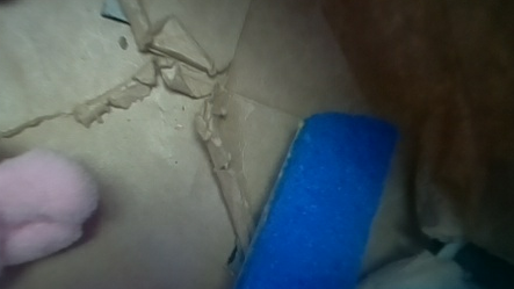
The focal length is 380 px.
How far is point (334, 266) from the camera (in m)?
0.098
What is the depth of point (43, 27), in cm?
9.9
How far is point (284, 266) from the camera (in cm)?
9.6
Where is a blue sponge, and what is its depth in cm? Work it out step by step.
Location: (297, 280)
Opposite edges: (259, 225), (360, 266)
Size in pixels = √((360 − 259)² + (266 − 225)²) = 109 px
Real size ≈ 2.8 cm
Depth = focal length × real size ÷ size in pixels = 380 × 2.8 ÷ 109 = 9.8 cm
